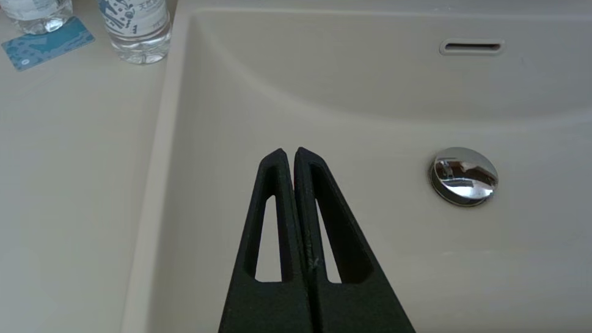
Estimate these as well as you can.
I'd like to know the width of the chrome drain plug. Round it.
About 3in.
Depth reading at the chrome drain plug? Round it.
16in from the camera.
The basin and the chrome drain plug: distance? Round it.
Around 6in.
